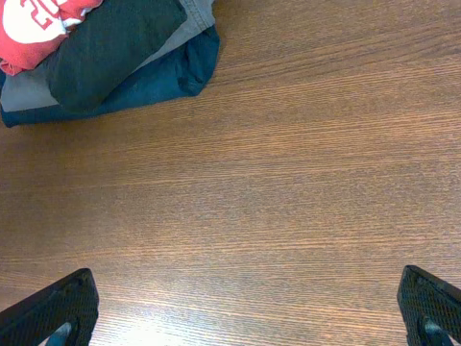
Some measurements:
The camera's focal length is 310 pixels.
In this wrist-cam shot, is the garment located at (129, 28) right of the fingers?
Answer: no
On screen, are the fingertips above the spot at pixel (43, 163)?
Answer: no
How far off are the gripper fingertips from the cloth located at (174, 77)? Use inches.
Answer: 11.4 in
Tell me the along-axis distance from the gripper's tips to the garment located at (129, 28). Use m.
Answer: 0.238 m
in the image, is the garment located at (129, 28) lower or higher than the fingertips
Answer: higher
